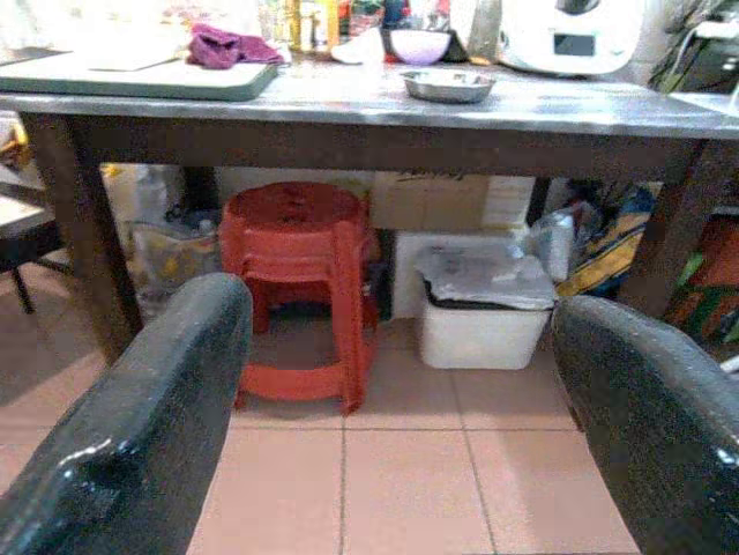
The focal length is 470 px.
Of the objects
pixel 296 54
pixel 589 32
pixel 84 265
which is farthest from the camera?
pixel 296 54

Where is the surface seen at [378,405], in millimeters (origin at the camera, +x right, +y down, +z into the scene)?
(11, 308, 1120)

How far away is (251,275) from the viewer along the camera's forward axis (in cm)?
90.7

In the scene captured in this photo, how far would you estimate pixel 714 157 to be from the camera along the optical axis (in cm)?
71.6

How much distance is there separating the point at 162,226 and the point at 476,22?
92.3cm

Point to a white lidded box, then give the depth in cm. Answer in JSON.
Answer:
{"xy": [480, 305], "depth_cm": 109.7}

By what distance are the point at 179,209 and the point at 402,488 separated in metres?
0.884

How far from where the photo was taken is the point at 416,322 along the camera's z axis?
52.64 inches

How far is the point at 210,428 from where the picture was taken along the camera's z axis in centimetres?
7.8

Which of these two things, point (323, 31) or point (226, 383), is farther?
point (323, 31)

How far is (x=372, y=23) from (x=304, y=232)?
1.787 feet

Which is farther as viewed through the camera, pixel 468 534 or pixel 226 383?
pixel 468 534

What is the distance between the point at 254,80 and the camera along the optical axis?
689mm

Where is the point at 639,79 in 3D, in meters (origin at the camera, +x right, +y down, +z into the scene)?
(0.720, -0.532, 1.266)

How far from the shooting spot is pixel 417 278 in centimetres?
130.4

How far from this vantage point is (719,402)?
6.0cm

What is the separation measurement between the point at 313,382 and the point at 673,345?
0.978 m

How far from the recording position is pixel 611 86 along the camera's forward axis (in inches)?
35.97
